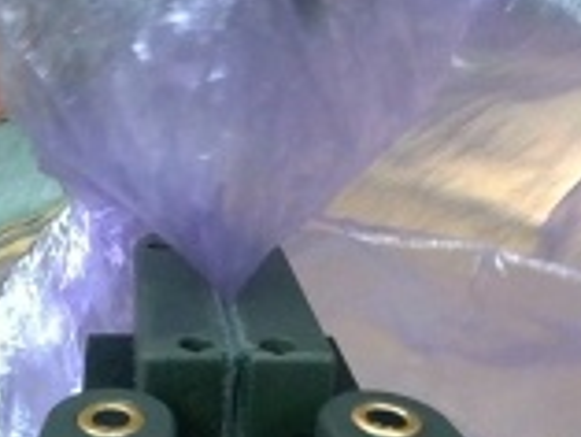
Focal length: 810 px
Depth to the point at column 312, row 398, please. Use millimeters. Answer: about 82 mm
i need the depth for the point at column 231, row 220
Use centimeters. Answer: about 10.8 cm
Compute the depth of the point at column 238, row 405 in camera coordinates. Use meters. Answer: about 0.083 m
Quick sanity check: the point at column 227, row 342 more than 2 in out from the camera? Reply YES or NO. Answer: YES
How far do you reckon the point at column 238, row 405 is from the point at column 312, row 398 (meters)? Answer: about 0.007 m
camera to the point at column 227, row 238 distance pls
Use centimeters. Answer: about 10.8 cm
